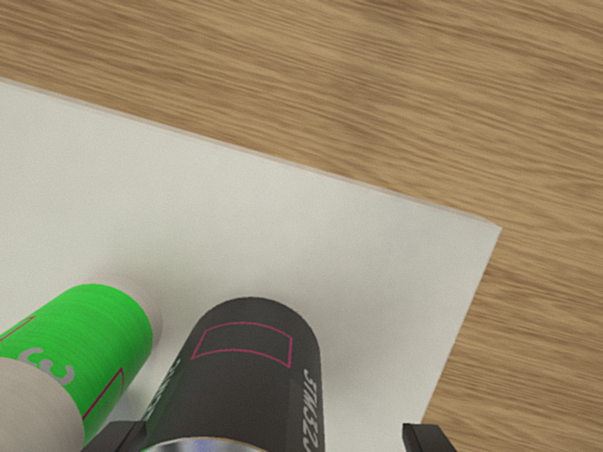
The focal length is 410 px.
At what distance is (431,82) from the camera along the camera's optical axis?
31.88 inches

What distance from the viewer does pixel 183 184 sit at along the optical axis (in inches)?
8.16

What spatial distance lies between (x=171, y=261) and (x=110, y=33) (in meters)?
0.77

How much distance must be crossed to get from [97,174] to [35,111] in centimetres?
4.1

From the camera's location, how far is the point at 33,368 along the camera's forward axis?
140 millimetres

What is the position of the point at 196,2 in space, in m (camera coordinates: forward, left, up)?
(0.783, 0.201, 0.428)

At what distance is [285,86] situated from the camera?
0.82 metres

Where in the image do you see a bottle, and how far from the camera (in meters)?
(73, 363), 0.152 meters

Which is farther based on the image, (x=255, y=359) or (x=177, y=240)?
(x=177, y=240)

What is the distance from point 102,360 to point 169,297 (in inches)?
2.35

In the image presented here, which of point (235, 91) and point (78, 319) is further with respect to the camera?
point (235, 91)

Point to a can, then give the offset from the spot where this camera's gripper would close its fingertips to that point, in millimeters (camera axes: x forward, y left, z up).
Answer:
[241, 384], offset (31, 13, 0)

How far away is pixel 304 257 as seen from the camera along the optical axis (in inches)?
8.48

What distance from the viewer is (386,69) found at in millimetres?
805

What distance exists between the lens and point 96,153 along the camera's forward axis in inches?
8.04

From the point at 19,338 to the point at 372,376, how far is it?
0.17m

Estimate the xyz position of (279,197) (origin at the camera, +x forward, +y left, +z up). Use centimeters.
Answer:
(20.8, 1.1, 1.5)

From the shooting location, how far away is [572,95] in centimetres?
81.1

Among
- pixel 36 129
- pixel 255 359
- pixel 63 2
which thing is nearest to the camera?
pixel 255 359
